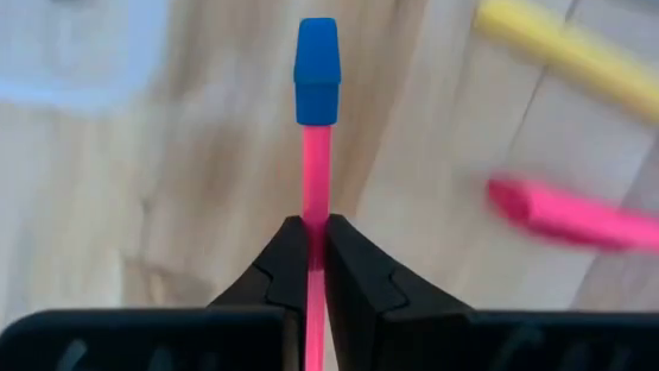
If you set aside whichever of the pink highlighter at (571, 219) and the blue cap at (318, 62) is farther from the camera, is the blue cap at (318, 62) what remains?
Answer: yes
Discarding the one that sits higher in the picture, which of the pink highlighter at (571, 219) or the blue cap at (318, 62) is kept?
Answer: the pink highlighter
If the pink highlighter at (571, 219) should be pushed away from the blue cap at (318, 62), do the fingers go on its right or left side in the camera image?
Answer: left
To make the blue cap at (318, 62) bump the pink highlighter at (571, 219) by a sideways shove, should the shove go rightward or leftward, as the camera sees it?
Answer: rightward
